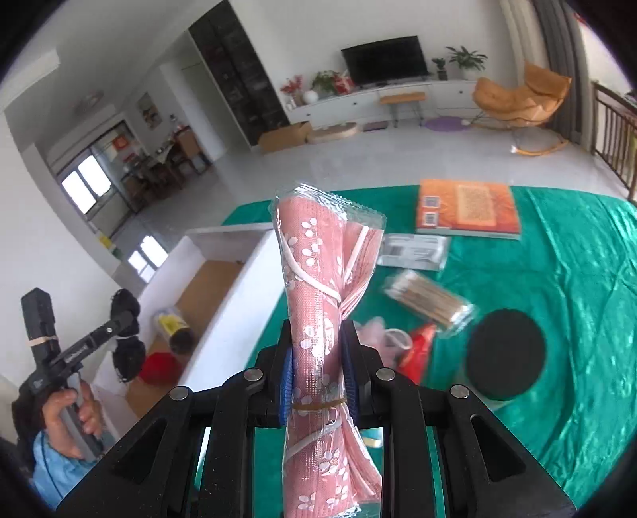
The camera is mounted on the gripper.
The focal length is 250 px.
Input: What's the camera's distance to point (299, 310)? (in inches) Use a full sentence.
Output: From the lens, point (299, 310) is about 3.9 in away.
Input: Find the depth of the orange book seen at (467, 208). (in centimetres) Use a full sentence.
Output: Along the camera's viewing axis, the orange book seen at (467, 208) is 38.9 cm out.
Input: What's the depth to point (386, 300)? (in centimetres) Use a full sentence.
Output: In camera coordinates, point (386, 300) has a depth of 36.2 cm.
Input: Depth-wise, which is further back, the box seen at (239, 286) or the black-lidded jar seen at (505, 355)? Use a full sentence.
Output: Between the box seen at (239, 286) and the black-lidded jar seen at (505, 355), the greater distance from the camera belongs to the box.
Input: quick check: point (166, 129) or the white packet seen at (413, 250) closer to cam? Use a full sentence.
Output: Comparing point (166, 129) and the white packet seen at (413, 250), the smaller distance from the camera belongs to the white packet seen at (413, 250).
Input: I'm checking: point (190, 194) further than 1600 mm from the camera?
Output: Yes
